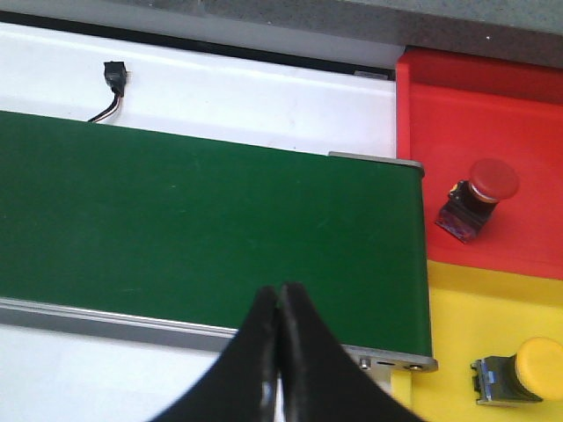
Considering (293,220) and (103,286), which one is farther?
(293,220)

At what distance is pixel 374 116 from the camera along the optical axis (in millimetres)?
469

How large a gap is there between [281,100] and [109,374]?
308 mm

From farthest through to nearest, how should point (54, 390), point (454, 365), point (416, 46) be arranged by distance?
point (416, 46), point (454, 365), point (54, 390)

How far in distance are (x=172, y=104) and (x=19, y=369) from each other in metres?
0.28

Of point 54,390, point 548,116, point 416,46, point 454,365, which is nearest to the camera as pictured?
point 54,390

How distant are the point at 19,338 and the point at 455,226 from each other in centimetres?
36.0

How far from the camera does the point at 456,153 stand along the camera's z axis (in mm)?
449

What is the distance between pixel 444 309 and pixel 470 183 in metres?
0.10

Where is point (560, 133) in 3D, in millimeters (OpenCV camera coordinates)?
(305, -73, 472)

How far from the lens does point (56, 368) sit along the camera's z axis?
31.5cm

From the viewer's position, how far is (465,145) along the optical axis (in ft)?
1.49

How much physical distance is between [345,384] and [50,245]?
0.28 m

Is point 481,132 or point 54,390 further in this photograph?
point 481,132

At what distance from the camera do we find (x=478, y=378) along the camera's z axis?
12.53 inches

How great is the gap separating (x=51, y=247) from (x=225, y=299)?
0.12 meters

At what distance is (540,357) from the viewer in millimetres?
269

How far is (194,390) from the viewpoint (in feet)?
0.22

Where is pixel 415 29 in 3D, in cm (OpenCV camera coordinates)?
(13.6, -17.0, 43.3)

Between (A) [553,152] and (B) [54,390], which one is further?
(A) [553,152]

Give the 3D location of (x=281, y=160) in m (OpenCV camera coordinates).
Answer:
(0.002, -0.032, 0.342)

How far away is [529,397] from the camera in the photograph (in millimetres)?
282

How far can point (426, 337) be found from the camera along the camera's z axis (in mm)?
279
